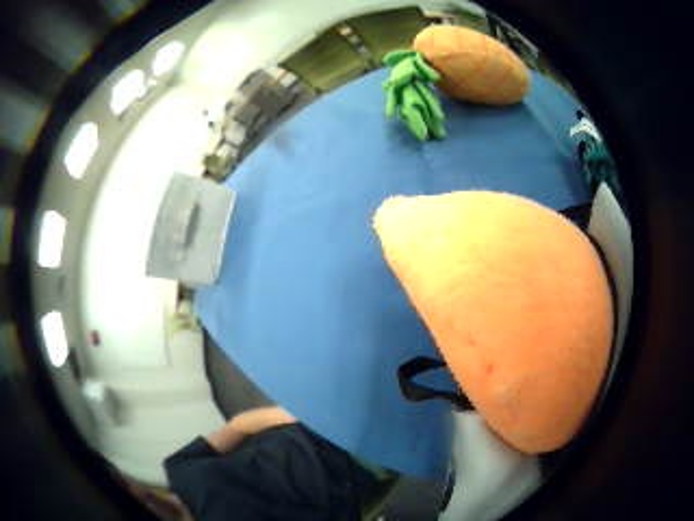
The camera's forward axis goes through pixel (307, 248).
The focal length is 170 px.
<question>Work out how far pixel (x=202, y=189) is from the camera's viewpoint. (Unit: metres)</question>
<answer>0.292 m</answer>
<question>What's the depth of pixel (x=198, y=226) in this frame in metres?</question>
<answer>0.288 m</answer>
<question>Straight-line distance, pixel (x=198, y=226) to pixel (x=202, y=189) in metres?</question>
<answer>0.076 m</answer>
